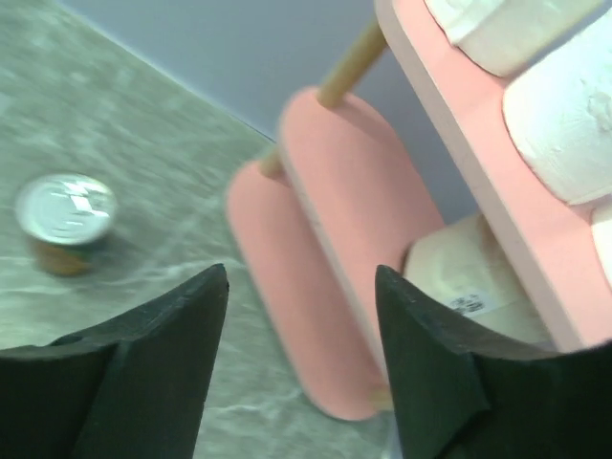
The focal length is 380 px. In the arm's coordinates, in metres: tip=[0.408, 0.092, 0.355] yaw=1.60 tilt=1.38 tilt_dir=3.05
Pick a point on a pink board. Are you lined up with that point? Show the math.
Pink board: pixel (309, 311)
Where the gripper would land if lowered vertically: (157, 364)
Error right in the image ~ 0.177 m
Error up in the image ~ 0.077 m
Image right, in the arm's axes = (cos(yaw), sin(yaw)) = (cos(1.60), sin(1.60)) = (-0.029, 1.000)
Image up, in the arm's axes = (-sin(yaw), cos(yaw)) = (-1.000, -0.029)
Move = error right * image right + error up * image up = 0.177 * (-0.029, 1.000) + 0.077 * (-1.000, -0.029) = (-0.082, 0.175) m
Target = tip + move = (0.408, 0.092) + (-0.082, 0.175) = (0.326, 0.267) m
Length of the move = sqrt((-0.082)**2 + 0.175**2) = 0.193 m
Lined up (within 0.02 m)? 0.193 >= 0.02, so no
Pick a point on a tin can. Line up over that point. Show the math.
Tin can: pixel (67, 210)
Where the gripper would land if lowered vertically: (157, 364)
Error right in the image ~ -0.115 m
Error up in the image ~ 0.113 m
Image right, in the arm's axes = (cos(yaw), sin(yaw)) = (cos(1.60), sin(1.60)) = (-0.029, 1.000)
Image up, in the arm's axes = (-sin(yaw), cos(yaw)) = (-1.000, -0.029)
Move = error right * image right + error up * image up = -0.115 * (-0.029, 1.000) + 0.113 * (-1.000, -0.029) = (-0.110, -0.118) m
Target = tip + move = (0.408, 0.092) + (-0.110, -0.118) = (0.298, -0.026) m
Length of the move = sqrt((-0.110)**2 + (-0.118)**2) = 0.161 m
Lined up before moving (within 0.02 m)? 0.161 >= 0.02, so no
